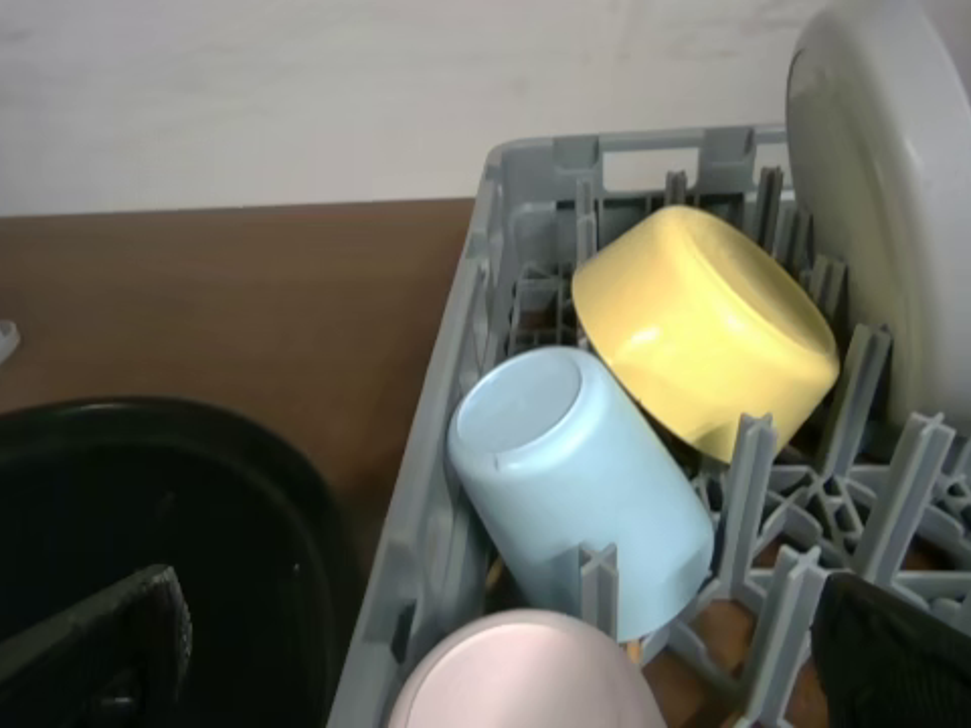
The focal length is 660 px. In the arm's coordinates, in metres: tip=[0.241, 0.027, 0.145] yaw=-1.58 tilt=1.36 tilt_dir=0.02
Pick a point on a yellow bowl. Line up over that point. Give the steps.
Yellow bowl: pixel (707, 326)
Where the gripper would land: below the picture
Gap right in the picture ≈ 0.070 m
Gap up in the picture ≈ 0.145 m
Picture right, in the arm's axes = (cos(yaw), sin(yaw)) = (cos(-1.58), sin(-1.58)) = (-0.009, -1.000)
Picture up, in the arm's axes = (-sin(yaw), cos(yaw)) = (1.000, -0.009)
Move = gap right × picture right + gap up × picture up = 0.070 × (-0.009, -1.000) + 0.145 × (1.000, -0.009) = (0.144, -0.071) m
New position = tip + move = (0.241, 0.027) + (0.144, -0.071) = (0.385, -0.044) m
Length of the move = √(0.144² + (-0.071)²) = 0.161 m
Already lined up (within 0.02 m)? 0.161 ≥ 0.02, so no
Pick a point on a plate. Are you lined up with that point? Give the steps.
Plate: pixel (887, 142)
Where the gripper would land: below the picture
Gap right in the picture ≈ 0.120 m
Gap up in the picture ≈ 0.148 m
Picture right, in the arm's axes = (cos(yaw), sin(yaw)) = (cos(-1.58), sin(-1.58)) = (-0.009, -1.000)
Picture up, in the arm's axes = (-sin(yaw), cos(yaw)) = (1.000, -0.009)
Move = gap right × picture right + gap up × picture up = 0.120 × (-0.009, -1.000) + 0.148 × (1.000, -0.009) = (0.147, -0.121) m
New position = tip + move = (0.241, 0.027) + (0.147, -0.121) = (0.388, -0.094) m
Length of the move = √(0.147² + (-0.121)²) = 0.190 m
Lined up (within 0.02 m)? 0.190 ≥ 0.02, so no
